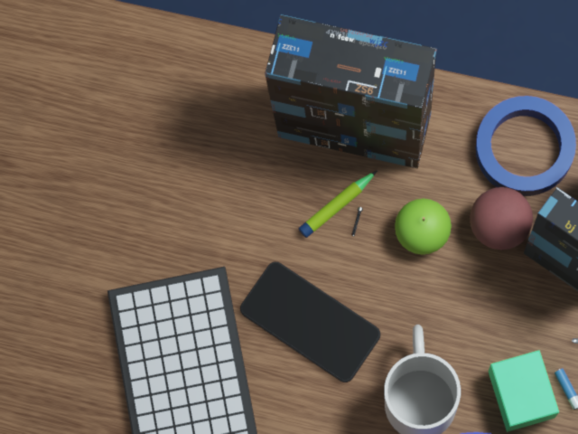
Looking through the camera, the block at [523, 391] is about 1.72m away.
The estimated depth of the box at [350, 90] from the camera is 1.63m.
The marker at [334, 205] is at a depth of 1.81m.
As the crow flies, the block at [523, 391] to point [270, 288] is 0.29m.
